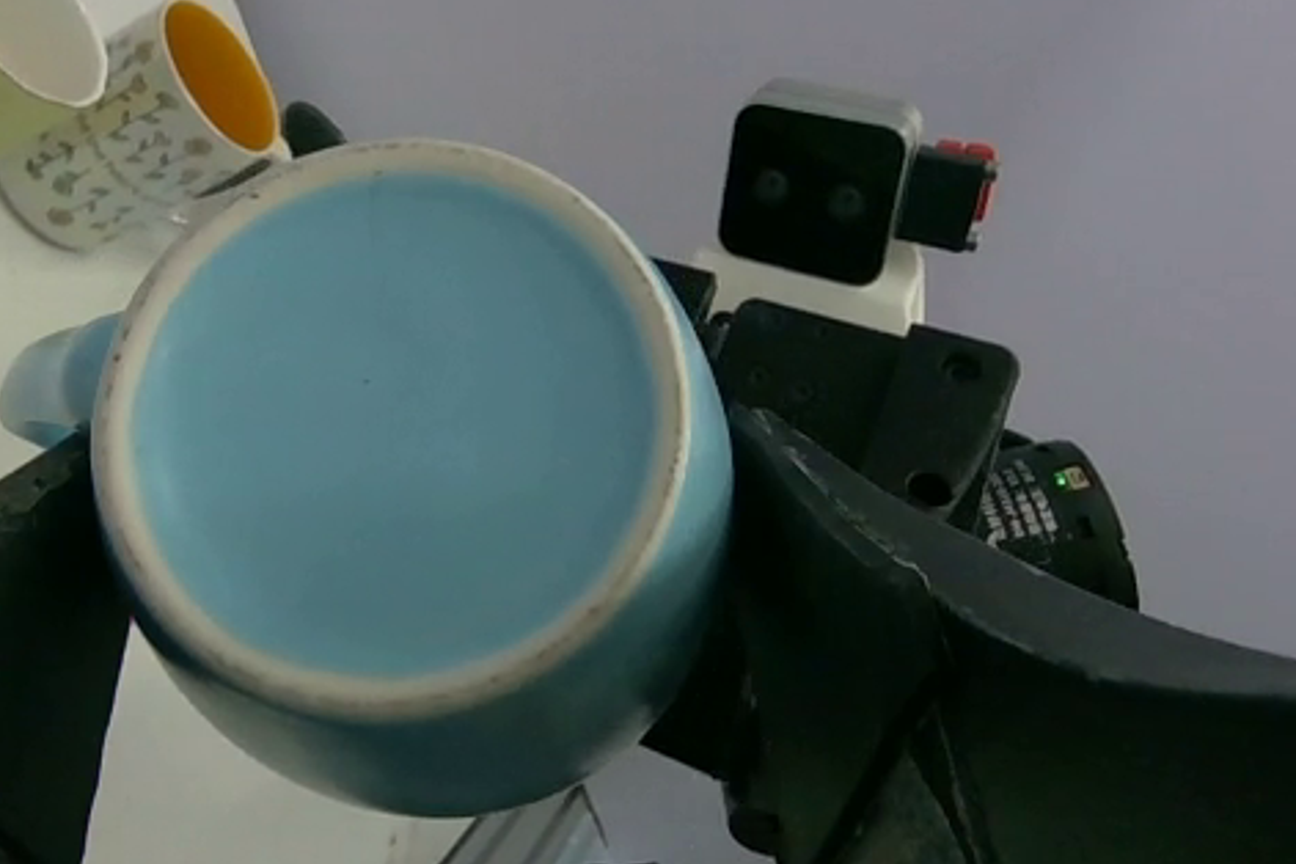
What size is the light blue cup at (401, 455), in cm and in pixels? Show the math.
Physical span: about 7.2 cm
Edges: (235, 201), (602, 760)
Apparent span = sqrt((602 - 235)^2 + (760 - 201)^2) = 669 px
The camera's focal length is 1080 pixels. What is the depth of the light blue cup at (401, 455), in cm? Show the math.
Depth = focal length * physical span / apparent span = 1080 * 7.2 / 669 = 11.6 cm
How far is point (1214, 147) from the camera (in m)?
0.670
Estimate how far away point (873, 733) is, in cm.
7.6
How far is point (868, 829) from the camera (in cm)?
8.6
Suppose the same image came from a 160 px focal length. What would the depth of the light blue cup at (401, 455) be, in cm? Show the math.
Depth = focal length * physical span / apparent span = 160 * 7.2 / 669 = 1.7 cm
